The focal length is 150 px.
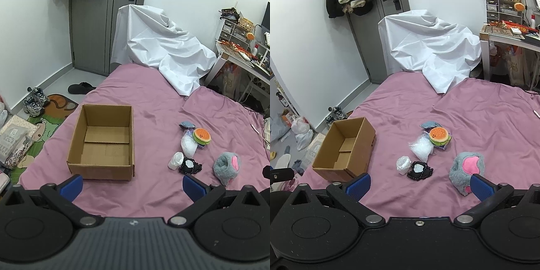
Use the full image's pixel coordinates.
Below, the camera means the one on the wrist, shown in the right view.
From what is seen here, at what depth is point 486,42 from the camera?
1.604ft

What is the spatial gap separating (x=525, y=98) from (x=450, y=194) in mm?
482

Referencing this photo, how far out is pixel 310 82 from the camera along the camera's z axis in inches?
46.76

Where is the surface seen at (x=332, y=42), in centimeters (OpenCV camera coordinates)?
(-73.2, -89.3, 120.5)

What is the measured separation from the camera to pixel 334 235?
0.043m

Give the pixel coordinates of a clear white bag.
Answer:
(421, 148)

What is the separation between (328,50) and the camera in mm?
1202

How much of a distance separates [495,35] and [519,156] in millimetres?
474

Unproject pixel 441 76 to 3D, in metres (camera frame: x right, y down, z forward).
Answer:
(0.161, -0.270, 0.664)

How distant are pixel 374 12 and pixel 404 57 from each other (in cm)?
77.6

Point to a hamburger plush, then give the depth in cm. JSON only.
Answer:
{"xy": [439, 134], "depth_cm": 39.3}

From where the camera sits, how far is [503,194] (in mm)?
68

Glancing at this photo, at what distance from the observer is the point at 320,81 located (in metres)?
1.268

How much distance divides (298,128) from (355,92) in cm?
75.1

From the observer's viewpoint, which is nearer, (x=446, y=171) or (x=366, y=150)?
(x=446, y=171)

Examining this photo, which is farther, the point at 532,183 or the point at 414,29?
the point at 414,29

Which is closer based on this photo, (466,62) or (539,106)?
(539,106)

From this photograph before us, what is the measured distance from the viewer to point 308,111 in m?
1.259

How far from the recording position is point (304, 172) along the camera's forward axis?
51.3 centimetres
